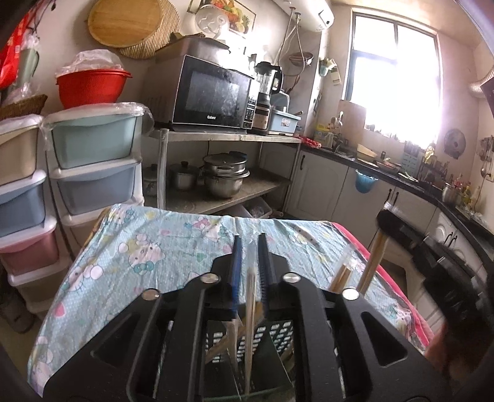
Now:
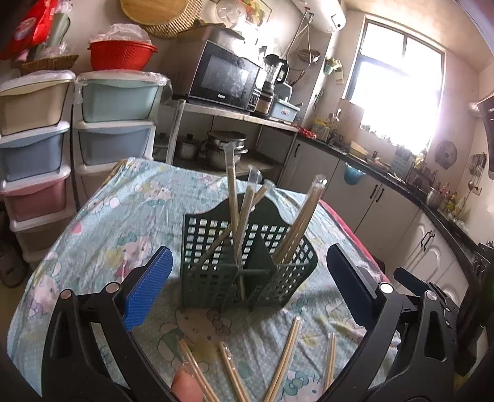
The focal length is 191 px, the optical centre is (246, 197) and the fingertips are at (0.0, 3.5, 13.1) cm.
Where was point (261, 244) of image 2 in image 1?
[270, 344]
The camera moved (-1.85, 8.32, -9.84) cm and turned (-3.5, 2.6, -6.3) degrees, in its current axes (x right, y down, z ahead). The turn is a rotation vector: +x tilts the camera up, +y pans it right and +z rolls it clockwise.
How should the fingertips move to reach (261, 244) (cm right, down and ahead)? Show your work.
Match in image 1: (270, 344)
Lens distortion: too large to triangulate
Depth: about 25.9 cm
Right of the camera: about 2.1 cm
Down from the camera: about 6.6 cm
From the fingertips = (right, down, depth) - fingertips = (2.1, 6.6, 25.9) - (0.0, 3.5, 13.1) = (2.1, 3.1, 12.8) cm
Would closing now pinch that exact spot? no
